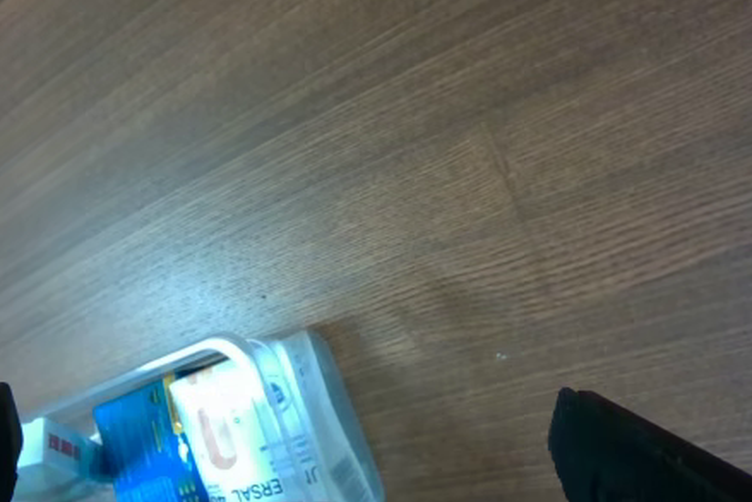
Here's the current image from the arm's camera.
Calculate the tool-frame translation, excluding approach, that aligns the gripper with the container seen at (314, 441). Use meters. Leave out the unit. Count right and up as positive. 0.007, -0.162
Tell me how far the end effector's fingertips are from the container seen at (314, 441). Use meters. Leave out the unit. 0.216
